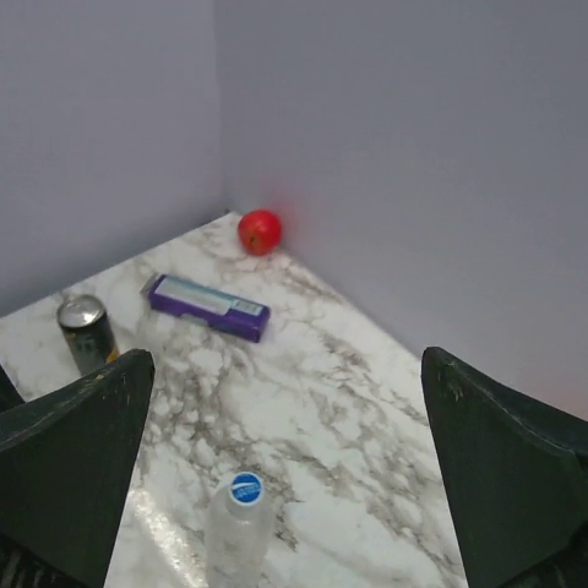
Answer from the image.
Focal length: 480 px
Which fits the blank to make this true, farther from or closer to: 'the dark can at 82,317 is ___ the camera than the blue cap at 245,493'? Answer in JSON.

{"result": "farther from"}

Is it a mistake to think the blue cap at 245,493 is larger in real life than the purple box at 234,315? Answer in JSON.

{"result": "yes"}

If a radar at the camera scanned the scene, which of the dark can at 82,317 or the blue cap at 245,493 would give the longer echo delay? Answer in JSON.

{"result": "the dark can"}

Suppose the blue cap at 245,493 stays put and the dark can at 82,317 is blown toward it. Would the dark can at 82,317 drift to the right in the photo? Answer in JSON.

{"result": "yes"}

Measured horizontally, which side edge of the photo is a longer distance from the dark can at 82,317: right or left? Answer in JSON.

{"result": "right"}

Which of the blue cap at 245,493 or the dark can at 82,317 sits with a smaller gap to the image's lower border? Answer in JSON.

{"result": "the blue cap"}

